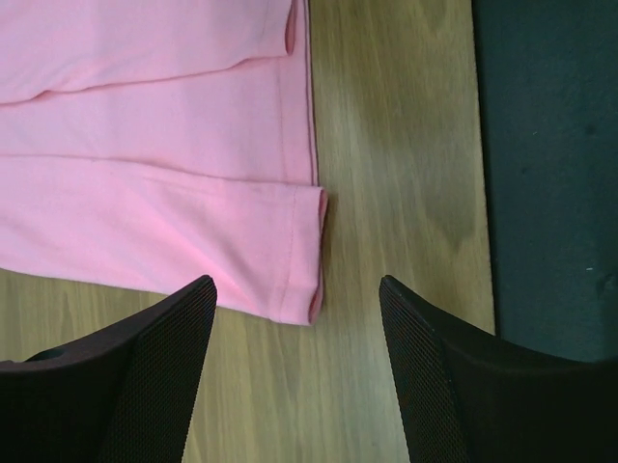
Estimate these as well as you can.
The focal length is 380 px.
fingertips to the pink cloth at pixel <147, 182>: 16.5 cm
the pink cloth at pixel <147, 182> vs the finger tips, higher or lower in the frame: higher
